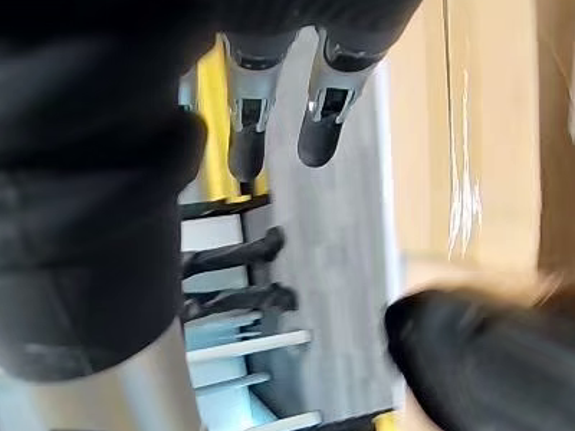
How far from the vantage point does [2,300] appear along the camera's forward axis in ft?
0.233

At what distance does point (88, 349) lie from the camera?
83 mm

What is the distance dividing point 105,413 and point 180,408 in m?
0.022

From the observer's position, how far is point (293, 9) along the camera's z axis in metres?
0.074

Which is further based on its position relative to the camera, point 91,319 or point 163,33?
point 91,319

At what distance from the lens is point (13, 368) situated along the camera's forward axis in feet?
0.272

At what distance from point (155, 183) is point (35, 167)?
0.020 meters

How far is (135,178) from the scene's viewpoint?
70mm

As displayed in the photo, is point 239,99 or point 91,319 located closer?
point 91,319

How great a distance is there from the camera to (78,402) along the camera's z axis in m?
0.089

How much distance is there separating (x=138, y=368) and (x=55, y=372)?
0.060ft

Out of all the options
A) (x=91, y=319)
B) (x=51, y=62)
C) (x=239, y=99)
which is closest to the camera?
(x=51, y=62)

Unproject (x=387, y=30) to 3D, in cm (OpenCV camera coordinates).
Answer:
(1.8, -3.4, 8.6)

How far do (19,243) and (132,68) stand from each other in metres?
0.035

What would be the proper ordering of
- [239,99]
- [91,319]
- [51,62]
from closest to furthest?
[51,62]
[91,319]
[239,99]

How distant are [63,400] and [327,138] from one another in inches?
6.05

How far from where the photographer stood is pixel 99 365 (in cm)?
8.6

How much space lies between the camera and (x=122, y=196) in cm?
7.0

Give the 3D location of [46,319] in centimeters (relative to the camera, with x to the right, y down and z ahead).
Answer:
(-4.6, 2.0, 7.6)

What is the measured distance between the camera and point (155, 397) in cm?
10.0

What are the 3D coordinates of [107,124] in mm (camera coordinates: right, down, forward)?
(-26, -13, 60)
